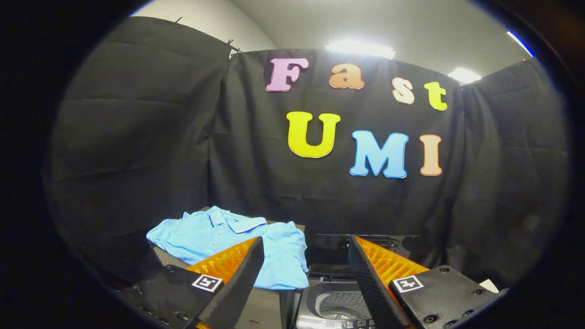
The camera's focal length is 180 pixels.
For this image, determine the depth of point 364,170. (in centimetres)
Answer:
Around 97.7 cm.
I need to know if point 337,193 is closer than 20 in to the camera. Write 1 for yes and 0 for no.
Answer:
0
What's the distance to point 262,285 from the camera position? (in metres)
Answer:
Around 0.249 m.
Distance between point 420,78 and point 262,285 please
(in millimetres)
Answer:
Around 1504 mm.
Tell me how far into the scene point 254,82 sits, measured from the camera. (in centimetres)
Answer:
Around 104.3 cm.
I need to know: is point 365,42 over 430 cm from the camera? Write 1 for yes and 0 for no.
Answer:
0
